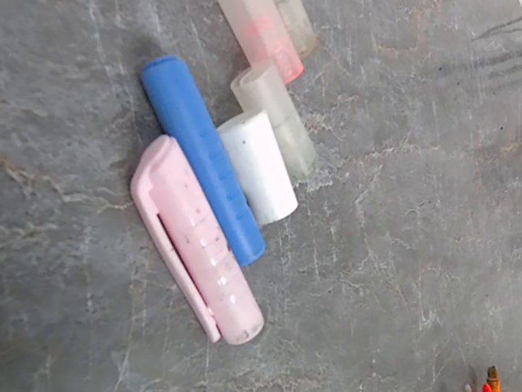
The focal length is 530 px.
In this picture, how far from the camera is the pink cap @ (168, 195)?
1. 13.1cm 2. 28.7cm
1.
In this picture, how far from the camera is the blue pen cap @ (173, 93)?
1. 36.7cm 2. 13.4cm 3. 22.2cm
2.
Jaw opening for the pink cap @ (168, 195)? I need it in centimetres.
1.7cm
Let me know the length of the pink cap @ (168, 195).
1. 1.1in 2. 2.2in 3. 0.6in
2.
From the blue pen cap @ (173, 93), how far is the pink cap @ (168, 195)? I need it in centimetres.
2.5cm
